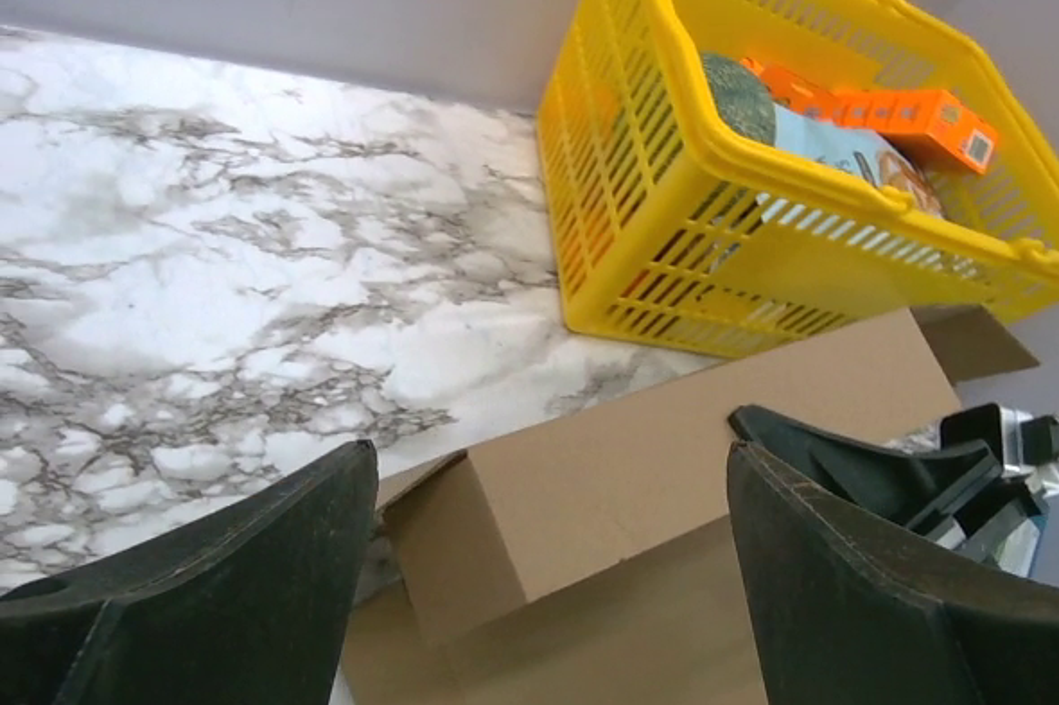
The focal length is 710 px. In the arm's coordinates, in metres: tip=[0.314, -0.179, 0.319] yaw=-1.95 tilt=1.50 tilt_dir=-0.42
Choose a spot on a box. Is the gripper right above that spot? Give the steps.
Box: pixel (564, 648)
Where the gripper would land: (305, 700)
Offset right in the picture ≈ 0.152 m
Offset up in the picture ≈ 0.043 m
Picture right, in the arm's axes = (cos(yaw), sin(yaw)) = (cos(-1.95), sin(-1.95)) = (-0.370, -0.929)
Picture up, in the arm's axes = (-sin(yaw), cos(yaw)) = (0.929, -0.370)
Move = offset right * picture right + offset up * picture up = 0.152 * (-0.370, -0.929) + 0.043 * (0.929, -0.370) = (-0.016, -0.157) m
New position = tip + move = (0.314, -0.179) + (-0.016, -0.157) = (0.298, -0.336) m
Distance to move = sqrt((-0.016)^2 + (-0.157)^2) = 0.158 m
Lined up (within 0.02 m)? 0.158 >= 0.02, so no
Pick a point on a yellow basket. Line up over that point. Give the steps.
Yellow basket: pixel (708, 241)
Where the gripper would land: (305, 700)
Offset right in the picture ≈ 0.178 m
Offset up in the picture ≈ 0.273 m
Picture right, in the arm's axes = (cos(yaw), sin(yaw)) = (cos(-1.95), sin(-1.95)) = (-0.370, -0.929)
Picture up, in the arm's axes = (-sin(yaw), cos(yaw)) = (0.929, -0.370)
Move = offset right * picture right + offset up * picture up = 0.178 * (-0.370, -0.929) + 0.273 * (0.929, -0.370) = (0.188, -0.266) m
New position = tip + move = (0.314, -0.179) + (0.188, -0.266) = (0.502, -0.445) m
Distance to move = sqrt(0.188^2 + (-0.266)^2) = 0.326 m
Already lined up (within 0.02 m)? 0.326 >= 0.02, so no
